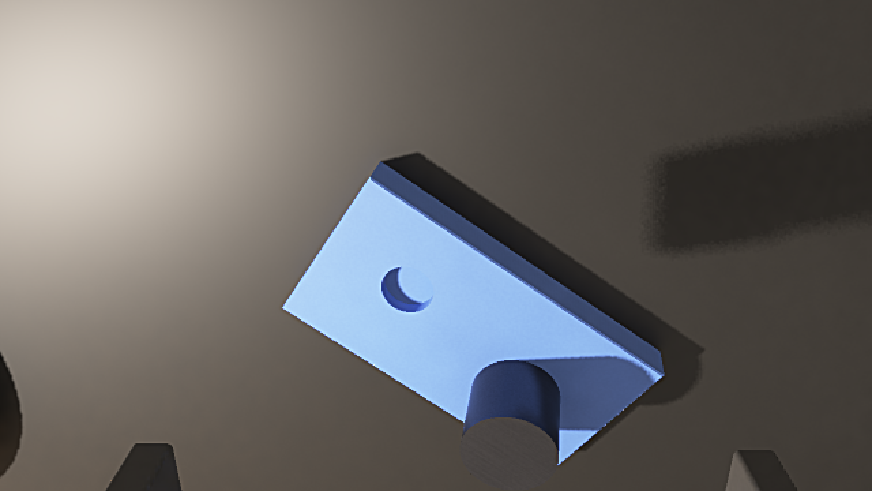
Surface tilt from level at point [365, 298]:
0°
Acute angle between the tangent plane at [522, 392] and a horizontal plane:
90°
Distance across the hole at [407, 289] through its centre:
1.6 cm
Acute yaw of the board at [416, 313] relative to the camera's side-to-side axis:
33°
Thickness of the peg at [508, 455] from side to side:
2.7 cm
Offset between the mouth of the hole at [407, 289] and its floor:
0.4 cm
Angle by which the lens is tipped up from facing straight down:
30°
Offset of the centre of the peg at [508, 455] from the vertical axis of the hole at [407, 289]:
4.8 cm
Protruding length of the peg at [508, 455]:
2.5 cm
